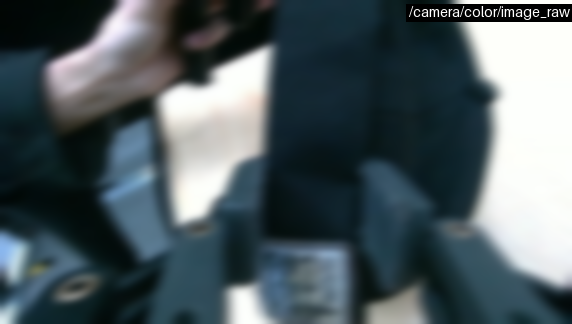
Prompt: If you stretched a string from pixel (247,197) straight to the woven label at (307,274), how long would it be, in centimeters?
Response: 3.1 cm

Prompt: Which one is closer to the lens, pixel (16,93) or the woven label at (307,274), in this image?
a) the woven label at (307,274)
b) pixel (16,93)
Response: a

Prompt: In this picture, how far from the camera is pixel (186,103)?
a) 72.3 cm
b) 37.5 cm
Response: b

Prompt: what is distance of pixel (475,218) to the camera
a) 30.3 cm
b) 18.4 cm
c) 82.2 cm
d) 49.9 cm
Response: b

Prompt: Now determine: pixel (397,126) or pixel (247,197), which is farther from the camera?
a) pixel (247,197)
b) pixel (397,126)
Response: b

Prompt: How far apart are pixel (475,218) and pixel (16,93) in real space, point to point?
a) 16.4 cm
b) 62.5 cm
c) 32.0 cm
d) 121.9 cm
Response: c

